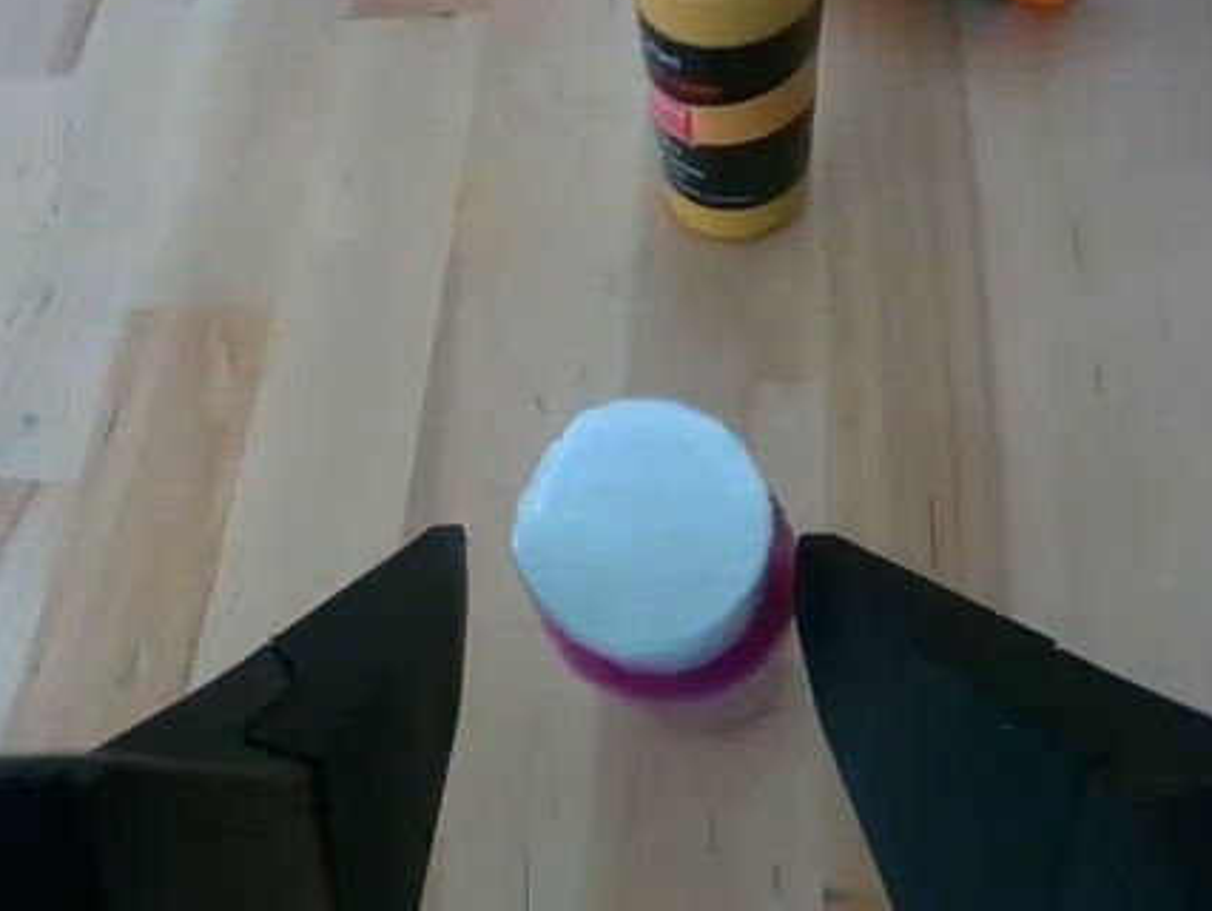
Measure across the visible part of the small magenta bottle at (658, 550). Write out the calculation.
Actual size ≈ 2.7 cm
Edges: (534, 609), (771, 497)
Size in pixels = √((771 − 534)² + (609 − 497)²) = 262 px
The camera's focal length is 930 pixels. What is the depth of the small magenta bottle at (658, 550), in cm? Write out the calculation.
Distance = focal length × actual size ÷ size in pixels = 930 × 2.7 ÷ 262 = 9.6 cm
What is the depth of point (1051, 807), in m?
0.06
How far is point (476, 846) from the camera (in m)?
0.18
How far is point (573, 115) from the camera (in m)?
0.24
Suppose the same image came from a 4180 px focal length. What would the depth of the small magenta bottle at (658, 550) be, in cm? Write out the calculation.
Distance = focal length × actual size ÷ size in pixels = 4180 × 2.7 ÷ 262 = 43.1 cm
